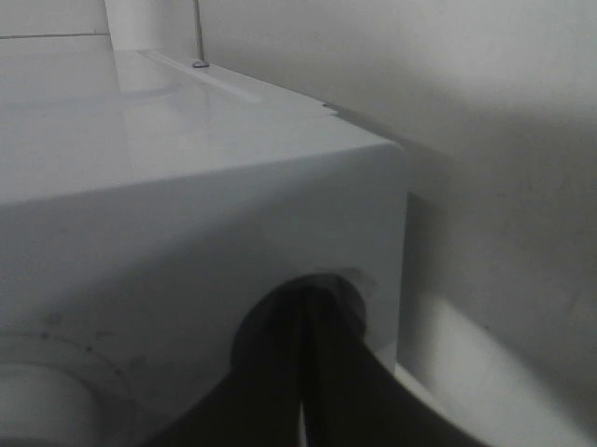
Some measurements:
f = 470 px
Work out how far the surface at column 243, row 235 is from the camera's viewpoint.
87 mm
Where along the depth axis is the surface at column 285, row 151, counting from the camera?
92 mm
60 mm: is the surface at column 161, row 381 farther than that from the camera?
Yes
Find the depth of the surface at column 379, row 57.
133 mm
